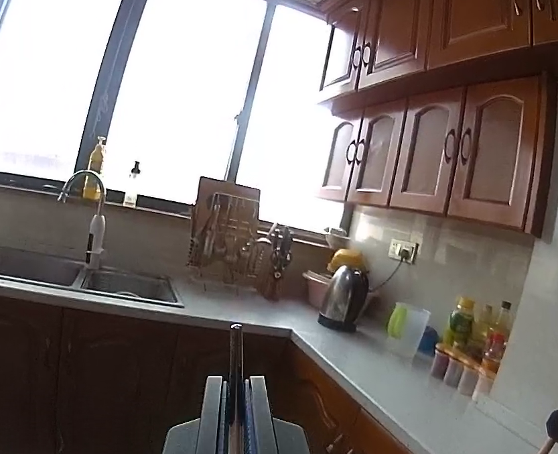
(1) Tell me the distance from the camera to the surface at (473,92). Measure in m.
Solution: 1.22
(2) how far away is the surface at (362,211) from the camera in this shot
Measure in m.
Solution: 2.20
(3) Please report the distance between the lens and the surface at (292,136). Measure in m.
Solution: 2.09
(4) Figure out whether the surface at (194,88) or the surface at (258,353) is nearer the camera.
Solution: surface at (258,353)
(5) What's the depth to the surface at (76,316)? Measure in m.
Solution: 1.08
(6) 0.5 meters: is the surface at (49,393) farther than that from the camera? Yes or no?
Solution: yes
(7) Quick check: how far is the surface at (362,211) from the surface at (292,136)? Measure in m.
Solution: 0.54
